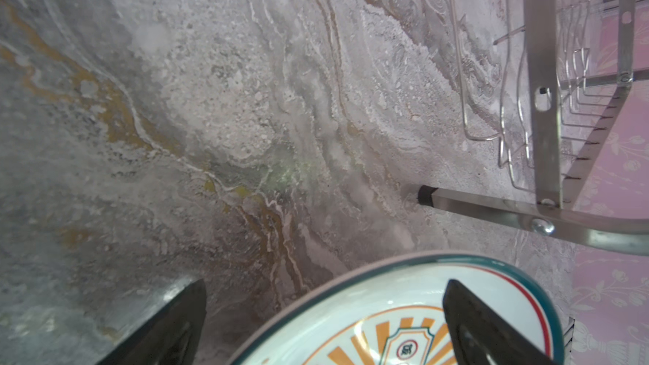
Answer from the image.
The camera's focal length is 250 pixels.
Lateral offset direction of the dish rack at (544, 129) relative to the TCP: left or right? Answer in JSON.

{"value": "right"}

Sideways adjustment for the screw at (542, 226)? Use mm. Answer in JSON. Use signs: + is right.

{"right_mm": 123}

Tell me if the tool tip is pointed at the cream plate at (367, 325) with no more than 20 millimeters of miss. Answer in JSON.

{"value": false}

Does the TCP fall short of the screw at (542, 226) after 20 millimeters along its heading? Answer in JSON.

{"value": true}

For the dish rack, give the up-or-down offset from the gripper's boresight in the wrist image. Use mm. Answer in JSON. Positive means down.

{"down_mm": -39}

Tell me how much farther the gripper must advance to line up with the dish rack. Use mm. Answer in JSON.

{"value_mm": 62}

